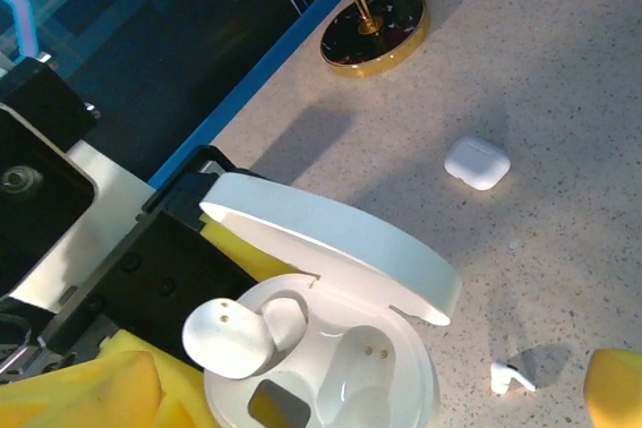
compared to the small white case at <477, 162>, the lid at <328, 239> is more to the left in this shot.
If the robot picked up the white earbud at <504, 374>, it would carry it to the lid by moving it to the left in the frame.
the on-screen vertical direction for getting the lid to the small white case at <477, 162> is up
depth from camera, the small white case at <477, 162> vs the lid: farther
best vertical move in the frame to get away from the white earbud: up
